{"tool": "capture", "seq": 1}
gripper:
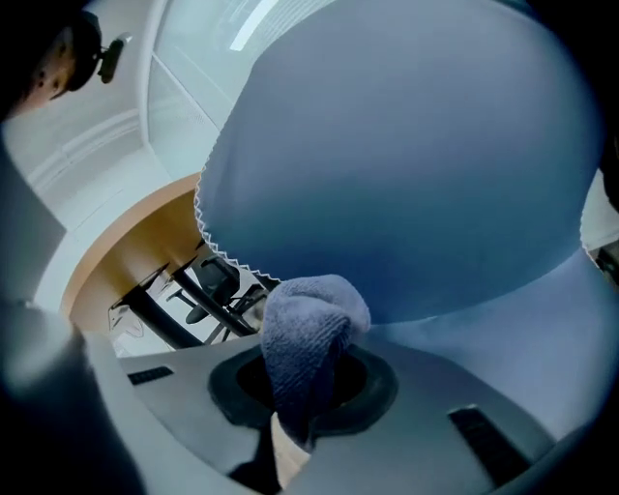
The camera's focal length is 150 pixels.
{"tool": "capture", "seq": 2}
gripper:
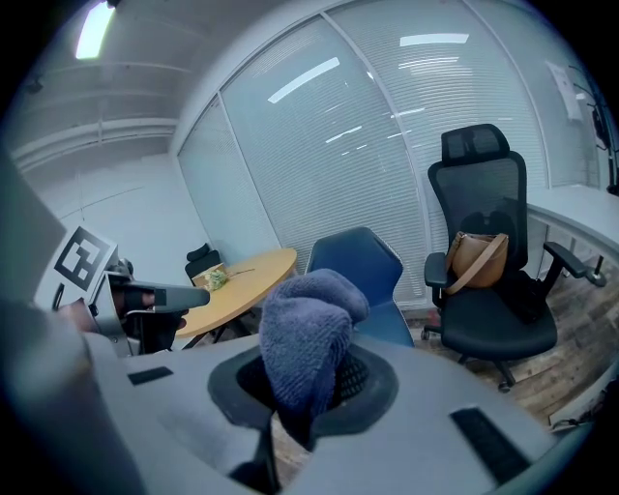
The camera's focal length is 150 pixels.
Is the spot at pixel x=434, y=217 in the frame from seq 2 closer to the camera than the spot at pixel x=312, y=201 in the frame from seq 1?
No

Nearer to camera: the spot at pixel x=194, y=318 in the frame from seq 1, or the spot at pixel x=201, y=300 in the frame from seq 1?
The spot at pixel x=201, y=300 in the frame from seq 1

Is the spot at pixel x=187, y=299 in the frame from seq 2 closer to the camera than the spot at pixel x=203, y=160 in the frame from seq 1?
Yes

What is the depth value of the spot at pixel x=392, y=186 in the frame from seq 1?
81 millimetres

